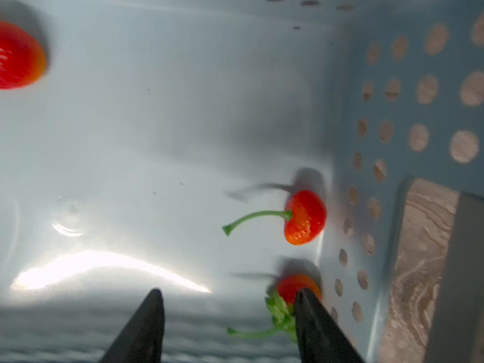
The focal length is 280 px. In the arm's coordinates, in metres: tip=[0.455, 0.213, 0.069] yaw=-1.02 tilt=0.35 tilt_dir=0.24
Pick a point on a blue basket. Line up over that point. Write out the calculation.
Blue basket: pixel (346, 53)
Where the gripper would land: (224, 236)
Gap right in the image: about 0.062 m
Gap up in the image: about 0.090 m
Image right, in the arm's axes = (cos(yaw), sin(yaw)) = (cos(-1.02), sin(-1.02)) = (0.523, -0.852)
Image up, in the arm's axes = (-sin(yaw), cos(yaw)) = (0.852, 0.523)
Move = gap right * image right + gap up * image up = 0.062 * (0.523, -0.852) + 0.090 * (0.852, 0.523) = (0.109, -0.006) m
Goal = tip + move = (0.455, 0.213) + (0.109, -0.006) = (0.564, 0.207) m
Length of the move = sqrt(0.109^2 + (-0.006)^2) = 0.109 m
Lined up before the move (within 0.02 m)? 0.109 >= 0.02, so no
